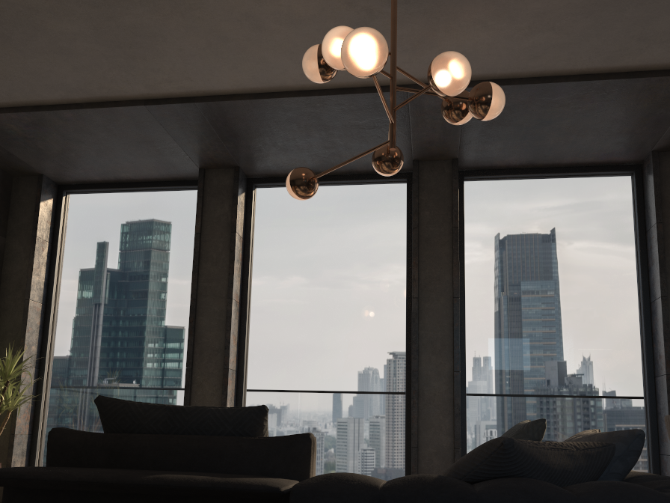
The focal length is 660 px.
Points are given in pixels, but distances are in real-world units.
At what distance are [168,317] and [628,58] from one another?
13.7 feet

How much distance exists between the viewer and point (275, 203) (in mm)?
6155

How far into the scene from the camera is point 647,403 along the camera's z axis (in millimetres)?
5200

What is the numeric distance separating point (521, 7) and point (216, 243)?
3.16m

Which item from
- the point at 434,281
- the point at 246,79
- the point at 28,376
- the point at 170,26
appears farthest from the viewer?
the point at 28,376

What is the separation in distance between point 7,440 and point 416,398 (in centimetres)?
359

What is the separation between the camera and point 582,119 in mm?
4989

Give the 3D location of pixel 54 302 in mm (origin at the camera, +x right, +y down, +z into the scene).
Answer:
(-2668, 486, 6206)

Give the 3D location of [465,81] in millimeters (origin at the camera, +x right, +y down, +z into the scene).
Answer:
(562, -729, 2943)

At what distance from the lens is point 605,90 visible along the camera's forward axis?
15.1ft

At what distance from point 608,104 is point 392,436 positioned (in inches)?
119

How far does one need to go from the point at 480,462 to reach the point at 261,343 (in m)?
4.35

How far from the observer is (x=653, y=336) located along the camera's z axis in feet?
17.4

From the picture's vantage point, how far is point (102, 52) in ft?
14.3

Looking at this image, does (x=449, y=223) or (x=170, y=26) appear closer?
(x=170, y=26)

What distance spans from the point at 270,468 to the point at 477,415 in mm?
4000

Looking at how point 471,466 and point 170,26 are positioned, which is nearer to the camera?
point 471,466

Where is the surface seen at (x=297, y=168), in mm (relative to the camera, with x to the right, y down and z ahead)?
(-213, -470, 3843)

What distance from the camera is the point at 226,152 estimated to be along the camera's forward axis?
5685 mm

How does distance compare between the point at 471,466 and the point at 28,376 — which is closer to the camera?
the point at 471,466

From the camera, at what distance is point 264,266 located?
600 cm

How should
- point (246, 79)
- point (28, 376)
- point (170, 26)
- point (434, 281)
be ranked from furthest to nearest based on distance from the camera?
point (28, 376), point (434, 281), point (246, 79), point (170, 26)

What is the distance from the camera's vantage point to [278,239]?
238 inches
